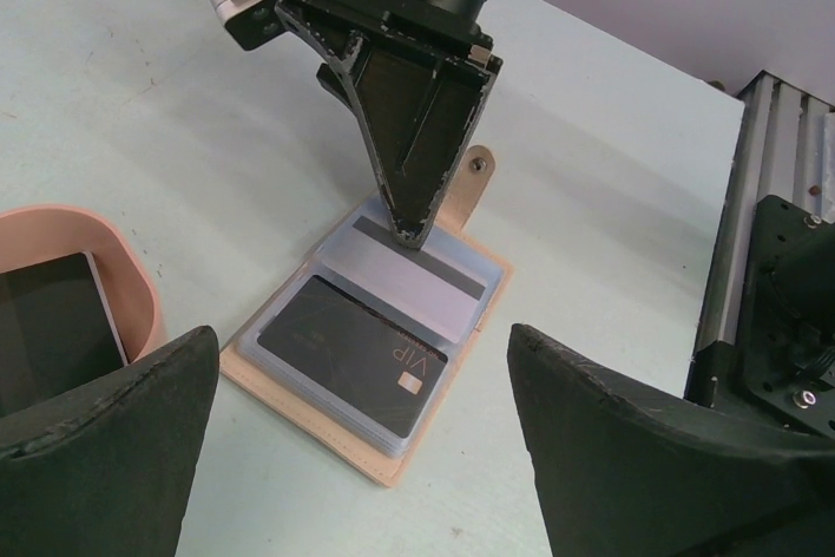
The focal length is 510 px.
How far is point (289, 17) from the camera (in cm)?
21.7
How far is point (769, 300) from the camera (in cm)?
33.2
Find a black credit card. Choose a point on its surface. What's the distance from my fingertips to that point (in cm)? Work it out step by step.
Where the fingertips would meet: pixel (362, 336), depth ≈ 14.9 cm
Black credit card: pixel (370, 362), depth ≈ 25.3 cm
Forward = object depth - fingertip depth = 25.3 - 14.9 = 10.4 cm
Right of the fingertips ≈ 0.3 cm
Down from the fingertips ≈ 2.6 cm
Distance = sqrt(forward^2 + right^2 + down^2) = sqrt(10.4^2 + 0.3^2 + 2.6^2) = 10.7 cm
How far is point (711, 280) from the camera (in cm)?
35.4
